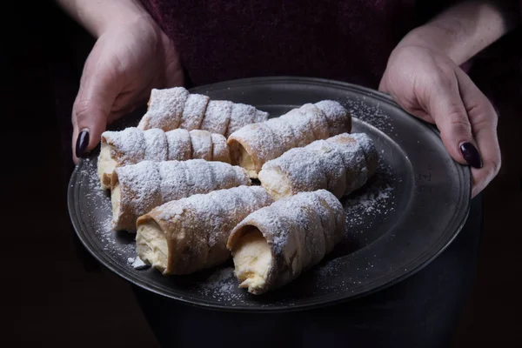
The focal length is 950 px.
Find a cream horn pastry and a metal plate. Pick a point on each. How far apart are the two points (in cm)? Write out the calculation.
Cream horn pastry: at (166, 185), depth: about 68.6 cm
Metal plate: at (374, 210), depth: about 71.2 cm
Offset in the image plane: about 15.4 cm
Depth offset = 71.2 - 68.6 = 2.6 cm
Straight-line distance = sqrt(offset in the image plane^2 + depth offset^2) = sqrt(15.4^2 + 2.6^2) = 15.6 cm
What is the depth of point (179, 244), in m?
0.63
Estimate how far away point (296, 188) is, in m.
0.70
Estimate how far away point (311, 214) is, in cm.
65.4
